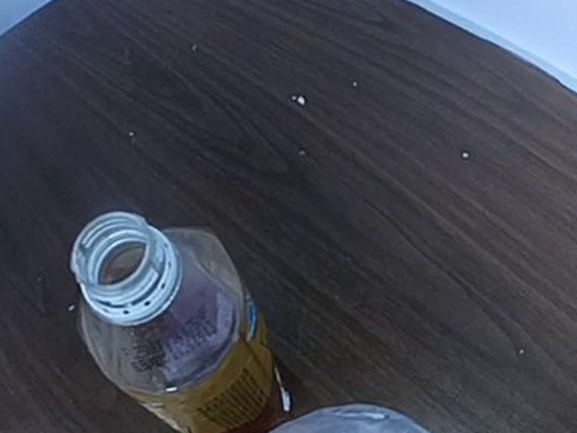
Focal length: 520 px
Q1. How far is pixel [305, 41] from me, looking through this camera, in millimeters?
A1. That's 450 mm.

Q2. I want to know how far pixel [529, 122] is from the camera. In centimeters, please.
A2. 38.2 cm.

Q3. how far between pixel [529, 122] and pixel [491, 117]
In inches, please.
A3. It's about 1.3 in.

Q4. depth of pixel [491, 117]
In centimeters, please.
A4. About 38.6 cm from the camera.

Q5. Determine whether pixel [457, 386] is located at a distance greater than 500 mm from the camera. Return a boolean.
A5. False

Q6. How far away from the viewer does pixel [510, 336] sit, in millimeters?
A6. Looks like 293 mm.

